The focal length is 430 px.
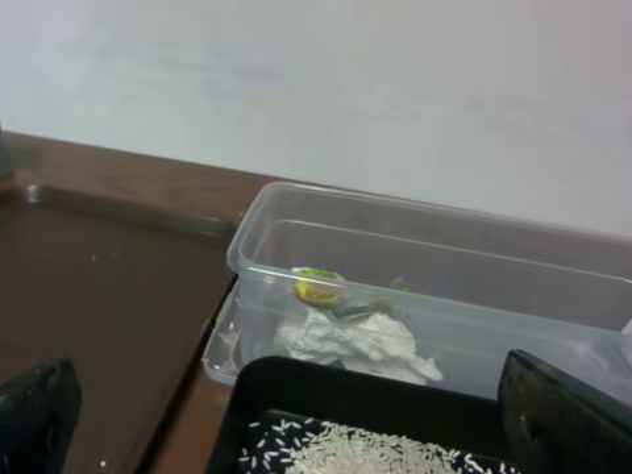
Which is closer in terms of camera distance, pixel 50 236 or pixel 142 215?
pixel 50 236

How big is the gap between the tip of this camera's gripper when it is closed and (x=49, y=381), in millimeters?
48

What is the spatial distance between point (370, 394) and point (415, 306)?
0.061 metres

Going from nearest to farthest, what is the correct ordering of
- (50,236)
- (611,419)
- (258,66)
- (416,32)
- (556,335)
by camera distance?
(611,419), (556,335), (50,236), (416,32), (258,66)

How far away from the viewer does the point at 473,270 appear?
370mm

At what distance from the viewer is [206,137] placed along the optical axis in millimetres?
604

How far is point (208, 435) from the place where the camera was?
0.848 feet

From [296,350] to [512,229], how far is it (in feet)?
0.648

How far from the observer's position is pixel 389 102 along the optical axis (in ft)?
1.798

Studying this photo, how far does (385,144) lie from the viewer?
0.575 m

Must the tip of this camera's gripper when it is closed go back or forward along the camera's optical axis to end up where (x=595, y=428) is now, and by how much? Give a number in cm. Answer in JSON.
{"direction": "back", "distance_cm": 2.7}

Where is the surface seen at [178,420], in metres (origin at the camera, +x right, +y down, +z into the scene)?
(-0.087, 0.116, 0.263)

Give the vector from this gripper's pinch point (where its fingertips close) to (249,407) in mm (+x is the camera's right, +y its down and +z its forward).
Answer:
(-34, 74, 174)

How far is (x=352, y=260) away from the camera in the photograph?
37.5cm

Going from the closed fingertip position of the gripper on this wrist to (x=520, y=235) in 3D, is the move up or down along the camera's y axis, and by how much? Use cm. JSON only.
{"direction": "up", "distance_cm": 3.6}

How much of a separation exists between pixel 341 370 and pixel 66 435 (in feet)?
0.630

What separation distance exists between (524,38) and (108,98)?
543 mm

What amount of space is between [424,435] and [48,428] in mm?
243

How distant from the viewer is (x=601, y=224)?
0.590 m

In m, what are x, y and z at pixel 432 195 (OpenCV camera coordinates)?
(0.158, -0.057, 0.601)

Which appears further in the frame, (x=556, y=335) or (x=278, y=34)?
(x=278, y=34)

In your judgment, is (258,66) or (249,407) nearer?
(249,407)

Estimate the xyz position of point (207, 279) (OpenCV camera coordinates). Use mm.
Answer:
(-101, 40, 389)

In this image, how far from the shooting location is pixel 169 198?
1.712 ft

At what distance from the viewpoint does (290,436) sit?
265 millimetres

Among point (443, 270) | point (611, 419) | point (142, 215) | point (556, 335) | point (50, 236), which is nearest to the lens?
point (611, 419)

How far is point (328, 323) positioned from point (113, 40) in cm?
51.0
